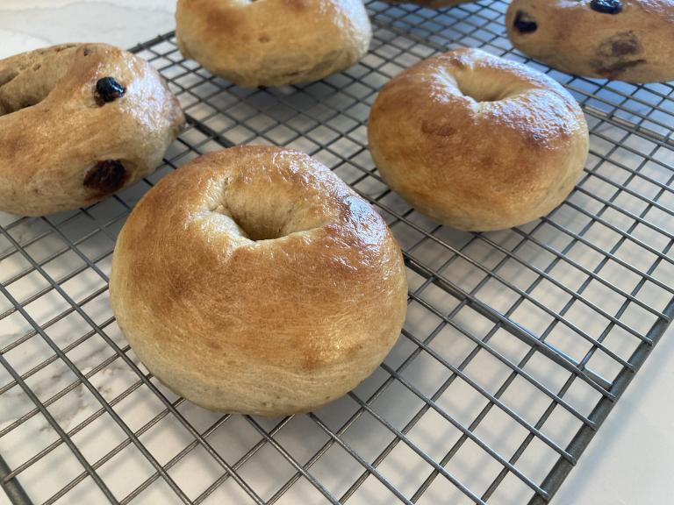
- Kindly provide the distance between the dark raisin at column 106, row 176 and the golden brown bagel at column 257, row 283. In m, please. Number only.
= 0.091
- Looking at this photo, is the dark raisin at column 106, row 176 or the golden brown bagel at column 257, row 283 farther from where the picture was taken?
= dark raisin
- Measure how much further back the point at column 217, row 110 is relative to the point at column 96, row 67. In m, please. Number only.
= 0.053
